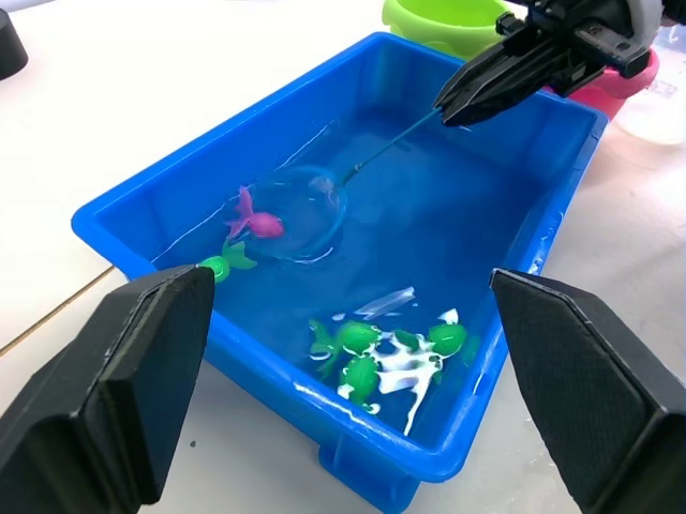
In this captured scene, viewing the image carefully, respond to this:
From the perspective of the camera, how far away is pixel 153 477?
65 mm

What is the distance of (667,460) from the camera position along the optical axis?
54 mm

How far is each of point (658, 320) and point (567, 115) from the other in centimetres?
15.2

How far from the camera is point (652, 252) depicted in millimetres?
319

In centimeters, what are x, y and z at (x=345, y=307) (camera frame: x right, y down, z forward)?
(0.3, 2.9, 23.7)

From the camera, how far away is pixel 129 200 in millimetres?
203

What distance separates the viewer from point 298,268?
251 millimetres

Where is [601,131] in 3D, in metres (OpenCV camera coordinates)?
(0.172, -0.082, 0.272)

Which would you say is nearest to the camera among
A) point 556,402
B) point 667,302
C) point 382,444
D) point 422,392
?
point 556,402

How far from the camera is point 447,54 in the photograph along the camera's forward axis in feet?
1.11

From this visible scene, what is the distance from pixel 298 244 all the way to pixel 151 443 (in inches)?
7.90

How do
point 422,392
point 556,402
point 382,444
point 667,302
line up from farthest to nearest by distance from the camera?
point 667,302 > point 422,392 > point 382,444 > point 556,402

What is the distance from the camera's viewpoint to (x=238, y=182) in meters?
0.26

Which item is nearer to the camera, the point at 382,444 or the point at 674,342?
the point at 382,444

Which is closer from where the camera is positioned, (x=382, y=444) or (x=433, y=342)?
(x=382, y=444)

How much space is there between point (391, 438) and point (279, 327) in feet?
0.34

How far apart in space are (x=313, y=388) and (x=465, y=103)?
6.79 inches

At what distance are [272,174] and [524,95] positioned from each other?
0.16 meters

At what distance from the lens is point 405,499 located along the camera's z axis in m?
0.18

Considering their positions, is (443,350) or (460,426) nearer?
(460,426)

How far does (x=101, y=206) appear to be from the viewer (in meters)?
0.19

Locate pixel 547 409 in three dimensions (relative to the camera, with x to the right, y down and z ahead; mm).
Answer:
(38, 28, 76)

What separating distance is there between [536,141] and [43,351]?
34.4 cm
